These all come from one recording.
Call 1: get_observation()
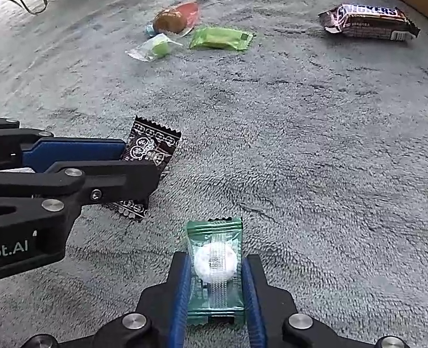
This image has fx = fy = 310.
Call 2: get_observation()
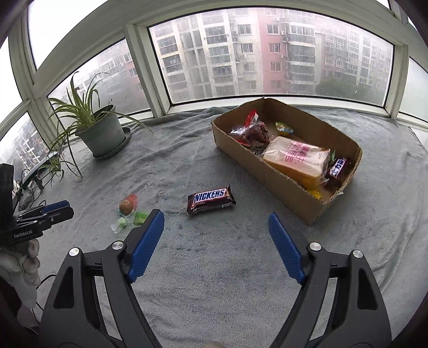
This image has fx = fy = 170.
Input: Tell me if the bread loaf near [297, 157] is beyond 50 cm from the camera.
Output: No
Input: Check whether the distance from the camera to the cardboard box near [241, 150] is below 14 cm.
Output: No
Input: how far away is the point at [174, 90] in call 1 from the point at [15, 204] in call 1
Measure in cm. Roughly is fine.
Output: Straight line: 14 cm.
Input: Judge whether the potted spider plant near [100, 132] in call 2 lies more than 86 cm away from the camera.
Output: No
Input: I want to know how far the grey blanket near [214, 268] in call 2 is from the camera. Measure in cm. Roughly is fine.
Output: About 19 cm from the camera.
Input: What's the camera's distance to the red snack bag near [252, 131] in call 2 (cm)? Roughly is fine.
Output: About 29 cm.
